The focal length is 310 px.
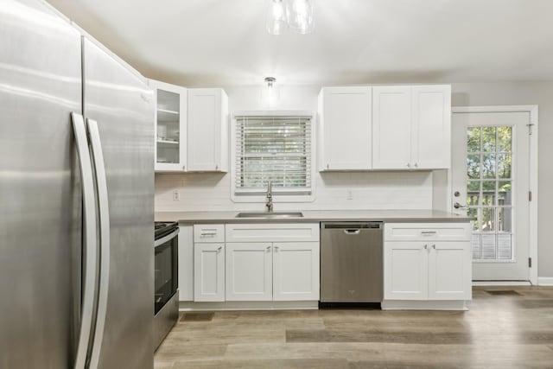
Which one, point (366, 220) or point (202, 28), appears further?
point (366, 220)

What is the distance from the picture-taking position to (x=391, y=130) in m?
3.20

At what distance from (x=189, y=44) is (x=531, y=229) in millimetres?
4201

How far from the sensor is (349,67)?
317 centimetres

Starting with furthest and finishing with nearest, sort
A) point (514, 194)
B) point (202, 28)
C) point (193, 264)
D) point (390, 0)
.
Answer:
point (514, 194)
point (193, 264)
point (202, 28)
point (390, 0)

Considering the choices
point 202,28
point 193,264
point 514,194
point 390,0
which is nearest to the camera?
point 390,0

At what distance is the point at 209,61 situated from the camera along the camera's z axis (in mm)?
3012

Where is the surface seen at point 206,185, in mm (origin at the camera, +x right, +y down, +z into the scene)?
(-825, 10, 3586)

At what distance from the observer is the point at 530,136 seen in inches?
140

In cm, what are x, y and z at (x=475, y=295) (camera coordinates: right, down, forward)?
(209, 117, 322)

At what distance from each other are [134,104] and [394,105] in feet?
9.15

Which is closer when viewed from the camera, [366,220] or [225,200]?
[366,220]

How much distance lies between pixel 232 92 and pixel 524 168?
3.54m

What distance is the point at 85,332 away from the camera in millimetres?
753

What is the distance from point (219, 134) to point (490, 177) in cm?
317

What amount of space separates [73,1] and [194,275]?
7.55 feet

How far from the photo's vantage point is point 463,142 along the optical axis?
11.7ft

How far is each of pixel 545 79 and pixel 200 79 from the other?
13.0ft

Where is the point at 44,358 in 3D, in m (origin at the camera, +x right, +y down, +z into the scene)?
(-0.50, 0.37, 0.66)

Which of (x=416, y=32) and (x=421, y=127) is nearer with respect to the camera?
(x=416, y=32)

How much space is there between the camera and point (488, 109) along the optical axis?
3547 mm

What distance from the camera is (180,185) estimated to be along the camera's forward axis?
357 cm

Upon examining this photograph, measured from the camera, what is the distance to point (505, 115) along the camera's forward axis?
3.56 metres
